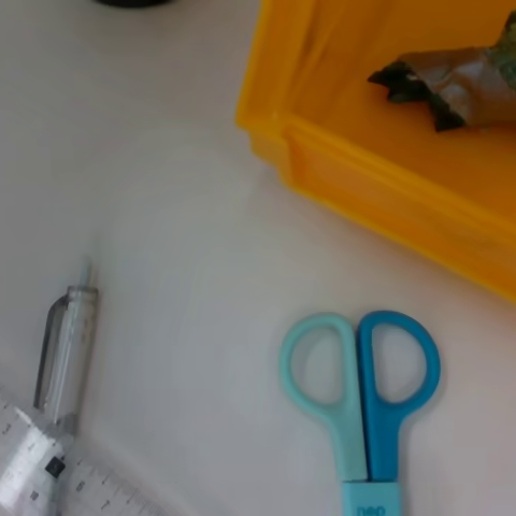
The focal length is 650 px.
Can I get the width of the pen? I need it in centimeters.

1.7 centimetres

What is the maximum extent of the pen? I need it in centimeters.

4.8 centimetres

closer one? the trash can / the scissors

the trash can

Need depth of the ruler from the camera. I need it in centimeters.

21.7 centimetres

